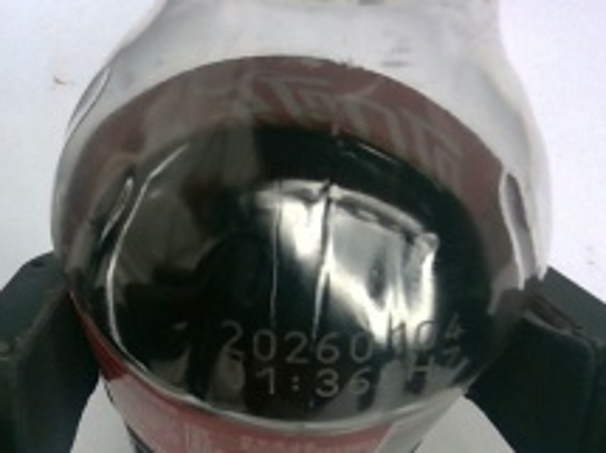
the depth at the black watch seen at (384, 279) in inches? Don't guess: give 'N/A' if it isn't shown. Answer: N/A
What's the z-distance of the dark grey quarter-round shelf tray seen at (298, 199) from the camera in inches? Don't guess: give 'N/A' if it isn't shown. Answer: N/A
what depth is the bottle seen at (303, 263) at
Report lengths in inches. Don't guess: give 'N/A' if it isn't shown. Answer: 2.7 in
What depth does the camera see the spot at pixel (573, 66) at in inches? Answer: 11.5 in
